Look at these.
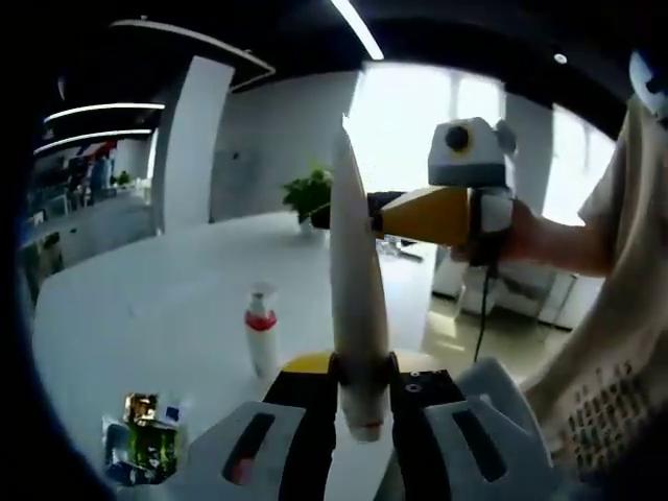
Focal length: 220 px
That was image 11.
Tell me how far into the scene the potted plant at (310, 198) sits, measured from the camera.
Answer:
97.5 centimetres.
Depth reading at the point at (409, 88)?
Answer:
180.5 centimetres.
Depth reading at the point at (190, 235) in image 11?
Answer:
81.9 centimetres.
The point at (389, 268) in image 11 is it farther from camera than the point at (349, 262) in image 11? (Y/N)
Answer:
Y.
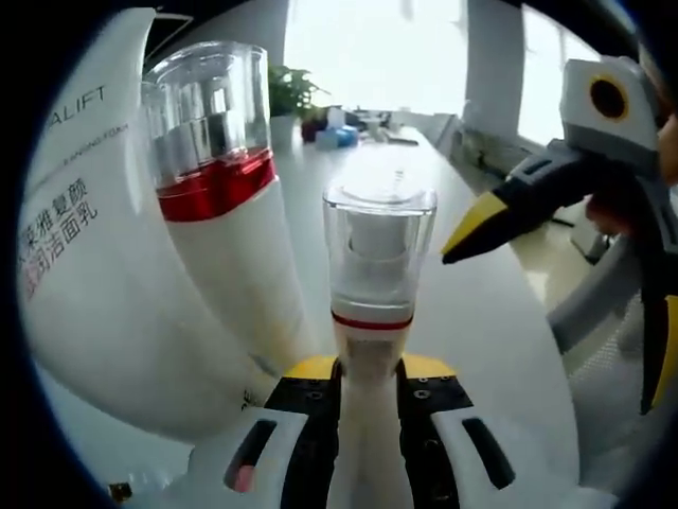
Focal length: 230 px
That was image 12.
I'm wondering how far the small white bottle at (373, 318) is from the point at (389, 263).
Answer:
1.9 centimetres.
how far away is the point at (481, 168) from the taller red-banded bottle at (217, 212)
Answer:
231.8 centimetres.
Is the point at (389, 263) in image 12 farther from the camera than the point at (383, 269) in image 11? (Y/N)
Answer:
N.
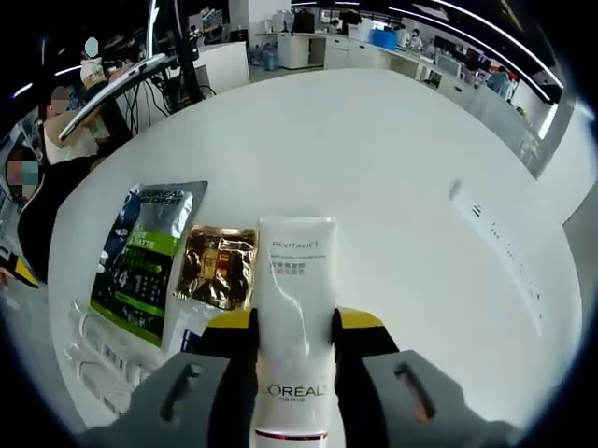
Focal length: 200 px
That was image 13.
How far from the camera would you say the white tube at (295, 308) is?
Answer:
10.4 centimetres.
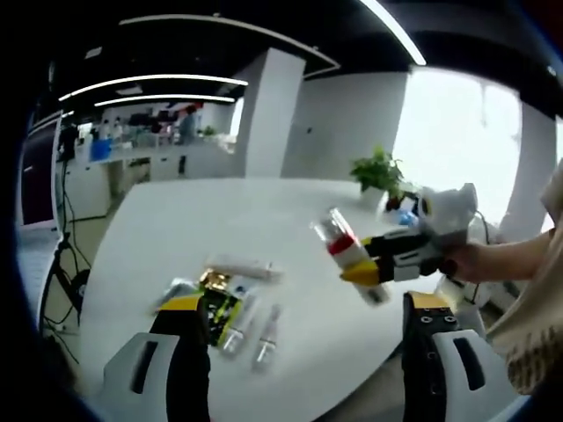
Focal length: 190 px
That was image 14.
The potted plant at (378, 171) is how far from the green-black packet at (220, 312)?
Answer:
102.9 centimetres.
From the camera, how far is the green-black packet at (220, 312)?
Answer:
28.6 centimetres.
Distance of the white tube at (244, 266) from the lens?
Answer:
39.6 centimetres.
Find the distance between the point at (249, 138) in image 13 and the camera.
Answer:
22.5 centimetres.
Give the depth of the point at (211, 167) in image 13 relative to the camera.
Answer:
19.7 centimetres.
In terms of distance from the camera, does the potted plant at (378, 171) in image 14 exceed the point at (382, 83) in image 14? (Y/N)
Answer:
N.
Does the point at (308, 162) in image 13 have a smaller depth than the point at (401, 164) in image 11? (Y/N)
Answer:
Y.
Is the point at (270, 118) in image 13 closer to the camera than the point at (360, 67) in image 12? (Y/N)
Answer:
Y.
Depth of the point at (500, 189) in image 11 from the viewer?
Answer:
13.9 centimetres.
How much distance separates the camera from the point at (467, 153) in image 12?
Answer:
176.1 centimetres.
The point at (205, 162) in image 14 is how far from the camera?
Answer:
127.1 centimetres.
